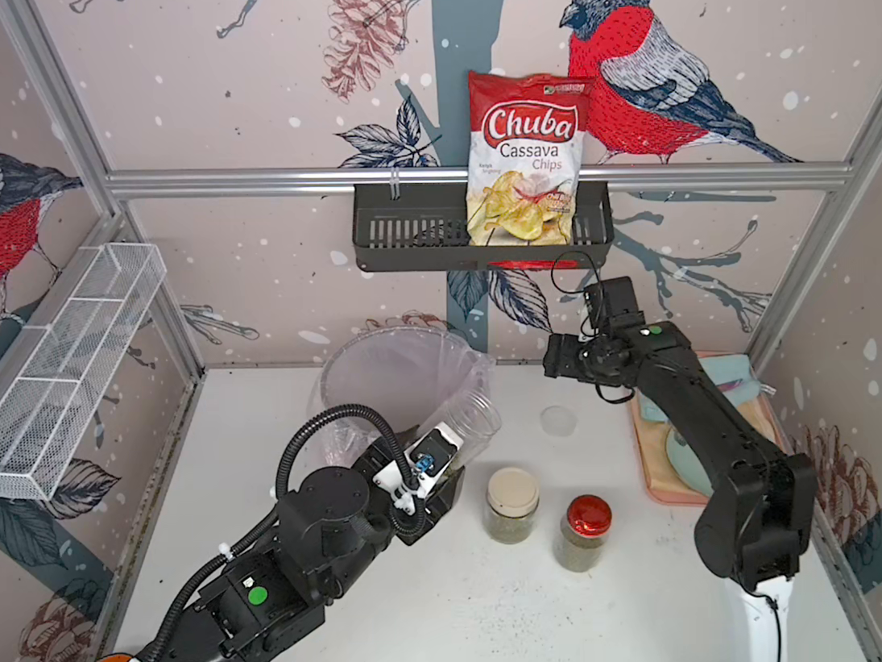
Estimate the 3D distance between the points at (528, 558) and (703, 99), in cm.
76.6
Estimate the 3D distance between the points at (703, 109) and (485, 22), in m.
0.364
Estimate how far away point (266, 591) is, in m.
0.484
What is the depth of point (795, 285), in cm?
110.8
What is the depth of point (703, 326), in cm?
123.3
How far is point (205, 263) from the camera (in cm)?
110.2
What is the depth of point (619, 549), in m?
0.966
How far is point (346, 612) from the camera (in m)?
0.891
